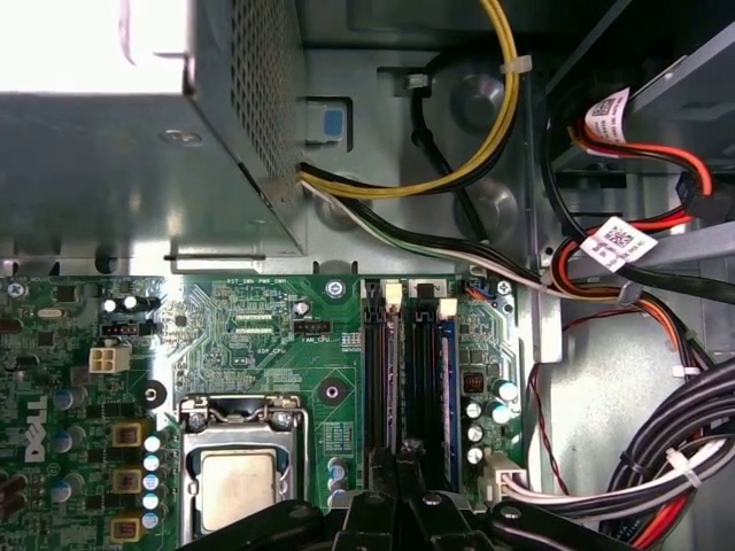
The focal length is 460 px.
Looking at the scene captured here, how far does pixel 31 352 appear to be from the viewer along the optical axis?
0.615 feet

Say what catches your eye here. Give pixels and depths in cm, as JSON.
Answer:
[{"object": "dark blue-green memory stick", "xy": [449, 380], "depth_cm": 17.4}, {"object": "green circuit board", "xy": [263, 311], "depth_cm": 19.3}, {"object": "perforated grey metal box", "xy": [115, 115], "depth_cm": 6.0}, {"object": "square silver processor socket", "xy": [234, 487], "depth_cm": 18.1}]

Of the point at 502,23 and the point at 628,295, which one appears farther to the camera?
the point at 628,295

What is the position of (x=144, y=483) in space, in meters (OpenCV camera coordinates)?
(-0.088, 0.080, 0.179)

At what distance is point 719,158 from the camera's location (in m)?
0.191

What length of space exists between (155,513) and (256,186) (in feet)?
0.503

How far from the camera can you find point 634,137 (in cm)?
16.5

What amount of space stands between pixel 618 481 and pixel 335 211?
0.494 ft

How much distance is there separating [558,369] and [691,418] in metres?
0.071

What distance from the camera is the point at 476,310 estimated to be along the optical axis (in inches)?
7.77

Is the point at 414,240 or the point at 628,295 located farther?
the point at 414,240

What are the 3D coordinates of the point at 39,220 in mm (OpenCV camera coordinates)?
(-91, -17, 125)

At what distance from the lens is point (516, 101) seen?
14.2 cm

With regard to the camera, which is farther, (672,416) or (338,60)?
(338,60)

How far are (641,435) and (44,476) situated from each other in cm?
22.8

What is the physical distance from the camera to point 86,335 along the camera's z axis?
18.9cm

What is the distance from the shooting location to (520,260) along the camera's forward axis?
20.9cm

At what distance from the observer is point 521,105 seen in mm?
214
